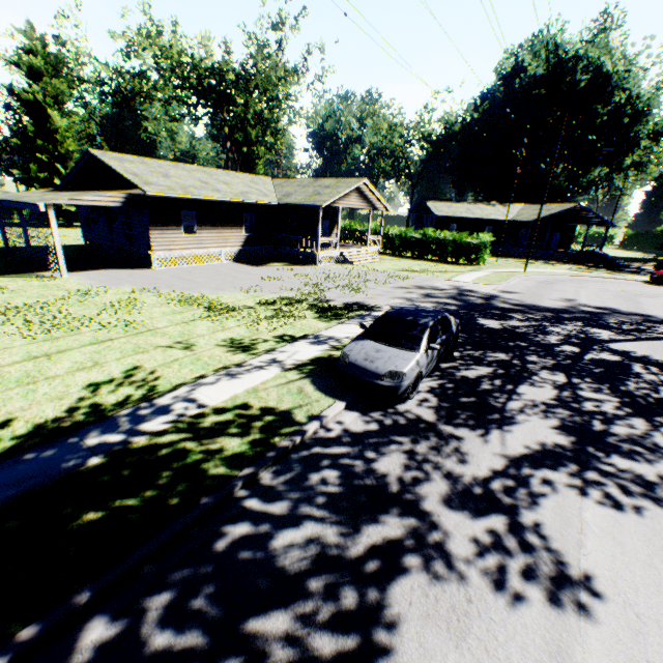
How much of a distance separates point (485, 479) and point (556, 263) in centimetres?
4165

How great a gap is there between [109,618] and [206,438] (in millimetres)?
2773

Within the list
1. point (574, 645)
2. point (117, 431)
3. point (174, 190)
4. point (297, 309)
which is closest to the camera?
point (574, 645)

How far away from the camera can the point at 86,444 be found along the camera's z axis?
224 inches

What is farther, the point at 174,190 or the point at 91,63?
the point at 91,63

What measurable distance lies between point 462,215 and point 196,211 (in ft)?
112

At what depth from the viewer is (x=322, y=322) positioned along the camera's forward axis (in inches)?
511

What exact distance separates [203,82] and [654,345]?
185 ft

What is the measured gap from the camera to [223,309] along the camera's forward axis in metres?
13.7

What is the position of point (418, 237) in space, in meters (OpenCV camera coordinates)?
(8.95, -9.70, 34.28)

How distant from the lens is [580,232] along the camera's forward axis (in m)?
79.7

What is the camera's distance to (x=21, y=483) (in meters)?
4.87

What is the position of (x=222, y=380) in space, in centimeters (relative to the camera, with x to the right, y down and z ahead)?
(-266, 120, 805)

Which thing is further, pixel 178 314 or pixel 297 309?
pixel 297 309

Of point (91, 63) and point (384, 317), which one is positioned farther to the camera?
point (91, 63)

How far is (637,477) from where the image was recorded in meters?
5.94

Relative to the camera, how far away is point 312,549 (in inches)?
169

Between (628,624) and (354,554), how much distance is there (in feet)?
10.2

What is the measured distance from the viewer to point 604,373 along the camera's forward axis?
33.1 feet

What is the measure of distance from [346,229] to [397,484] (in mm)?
36282

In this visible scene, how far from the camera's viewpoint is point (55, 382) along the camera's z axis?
25.2ft

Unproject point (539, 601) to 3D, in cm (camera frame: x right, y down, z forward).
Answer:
(243, 315, 388)

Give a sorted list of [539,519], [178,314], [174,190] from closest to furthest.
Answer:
1. [539,519]
2. [178,314]
3. [174,190]
